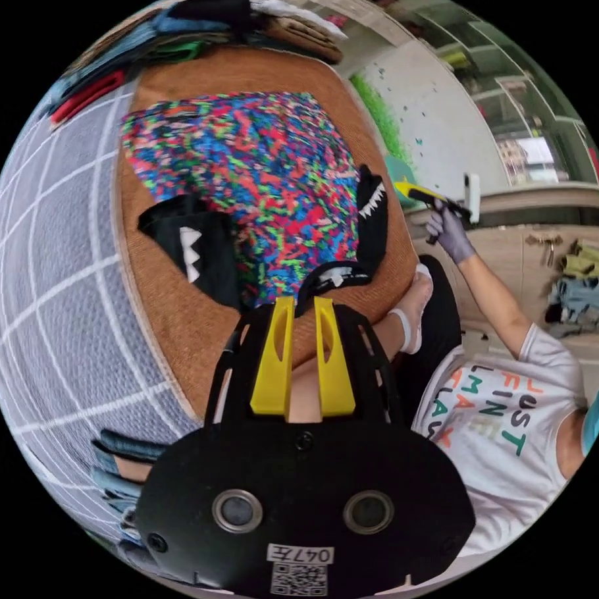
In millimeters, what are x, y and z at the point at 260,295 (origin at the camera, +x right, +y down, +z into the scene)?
(-89, -8, 423)

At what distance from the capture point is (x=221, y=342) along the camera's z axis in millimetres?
381

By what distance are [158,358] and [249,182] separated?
46.2 cm

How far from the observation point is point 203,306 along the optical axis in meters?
0.367

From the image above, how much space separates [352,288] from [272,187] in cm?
36.7

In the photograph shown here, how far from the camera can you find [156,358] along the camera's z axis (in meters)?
0.313

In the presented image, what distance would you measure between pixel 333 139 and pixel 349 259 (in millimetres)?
456

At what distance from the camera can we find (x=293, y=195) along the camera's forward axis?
453mm

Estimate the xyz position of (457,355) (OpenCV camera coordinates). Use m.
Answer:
(0.560, 0.202, 0.495)

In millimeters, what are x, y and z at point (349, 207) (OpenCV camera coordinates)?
(156, -289, 523)

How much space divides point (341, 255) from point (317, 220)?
11.9cm

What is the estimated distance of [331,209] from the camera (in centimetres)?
49.7

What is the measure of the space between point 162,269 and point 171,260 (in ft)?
0.085

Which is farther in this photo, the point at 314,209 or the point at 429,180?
the point at 429,180

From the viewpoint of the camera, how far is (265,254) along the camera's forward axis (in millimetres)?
428

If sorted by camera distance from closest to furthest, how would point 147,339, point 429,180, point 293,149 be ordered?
point 147,339, point 293,149, point 429,180

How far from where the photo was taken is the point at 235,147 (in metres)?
0.378

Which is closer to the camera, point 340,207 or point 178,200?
point 178,200

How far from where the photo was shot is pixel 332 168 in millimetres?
506

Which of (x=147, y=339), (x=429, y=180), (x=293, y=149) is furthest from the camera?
(x=429, y=180)

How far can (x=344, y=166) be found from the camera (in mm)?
521

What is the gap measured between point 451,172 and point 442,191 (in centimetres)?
24.9
